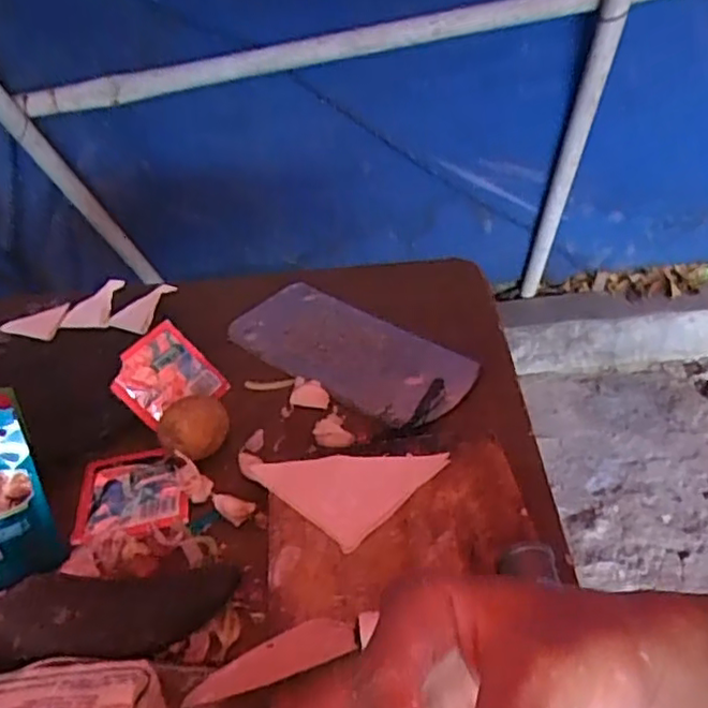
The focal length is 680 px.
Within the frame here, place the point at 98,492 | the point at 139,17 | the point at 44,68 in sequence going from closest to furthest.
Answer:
the point at 98,492, the point at 139,17, the point at 44,68

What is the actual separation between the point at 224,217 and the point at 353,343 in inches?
38.56

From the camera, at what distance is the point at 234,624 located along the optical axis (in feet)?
1.307

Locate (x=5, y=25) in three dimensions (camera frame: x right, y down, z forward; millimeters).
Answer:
(-532, -502, 1035)

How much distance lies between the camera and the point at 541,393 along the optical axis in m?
1.695

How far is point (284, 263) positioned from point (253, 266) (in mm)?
77

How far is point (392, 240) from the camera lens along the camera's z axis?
1.584 meters

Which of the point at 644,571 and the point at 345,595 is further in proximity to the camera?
the point at 644,571

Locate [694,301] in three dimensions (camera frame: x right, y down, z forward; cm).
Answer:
(84.8, -13.0, 168.8)

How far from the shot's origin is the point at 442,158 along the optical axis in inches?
55.63

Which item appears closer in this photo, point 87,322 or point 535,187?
point 87,322

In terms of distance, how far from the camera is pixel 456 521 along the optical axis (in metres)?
0.431

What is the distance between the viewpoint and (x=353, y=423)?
52.8 centimetres

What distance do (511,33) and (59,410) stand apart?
965mm

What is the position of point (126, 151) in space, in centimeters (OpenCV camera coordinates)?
(-44.3, -39.3, 131.9)

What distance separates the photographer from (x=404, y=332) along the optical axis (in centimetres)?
62.0

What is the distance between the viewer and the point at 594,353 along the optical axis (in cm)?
173.2

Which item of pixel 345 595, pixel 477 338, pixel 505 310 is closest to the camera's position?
pixel 345 595

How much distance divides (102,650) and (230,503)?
122 millimetres

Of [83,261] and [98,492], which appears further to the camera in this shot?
[83,261]

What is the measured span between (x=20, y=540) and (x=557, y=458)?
1.300 m

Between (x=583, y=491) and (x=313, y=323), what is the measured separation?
1.029 m

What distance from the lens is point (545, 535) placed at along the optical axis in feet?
1.387
